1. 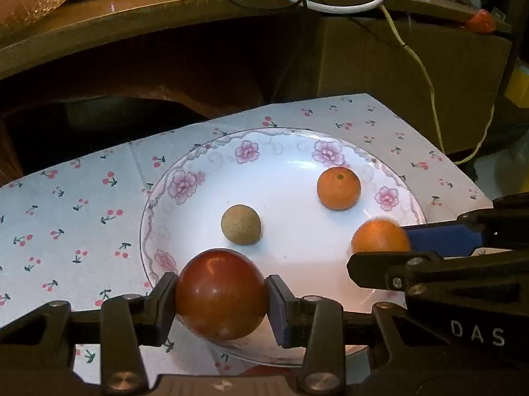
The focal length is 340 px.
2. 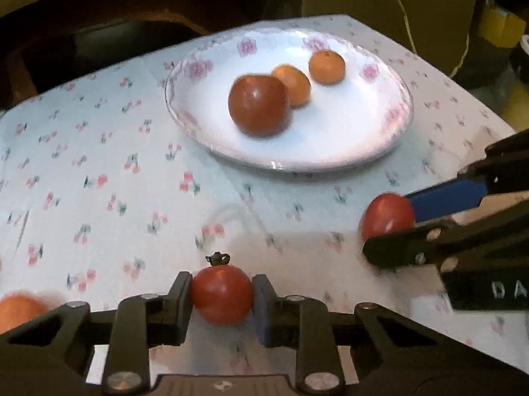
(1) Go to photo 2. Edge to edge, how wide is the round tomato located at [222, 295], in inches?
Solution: About 1.0 inches.
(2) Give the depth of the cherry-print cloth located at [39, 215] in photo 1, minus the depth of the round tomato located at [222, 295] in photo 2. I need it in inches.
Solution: 4.7 inches.
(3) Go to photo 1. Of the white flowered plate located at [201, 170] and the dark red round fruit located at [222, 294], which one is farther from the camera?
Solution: The white flowered plate.
